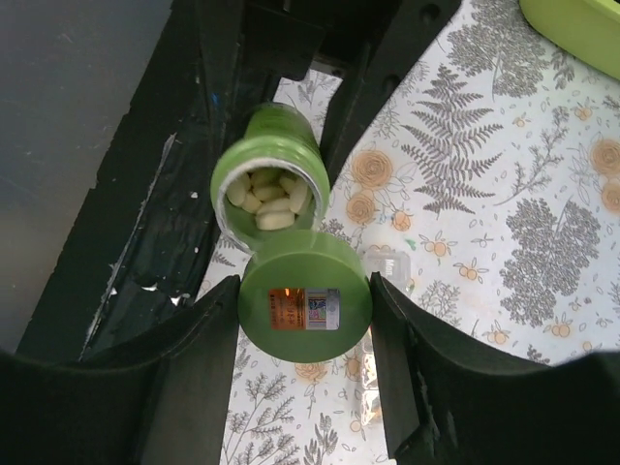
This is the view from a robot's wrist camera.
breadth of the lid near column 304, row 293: 4.6cm
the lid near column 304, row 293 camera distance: 13.2cm
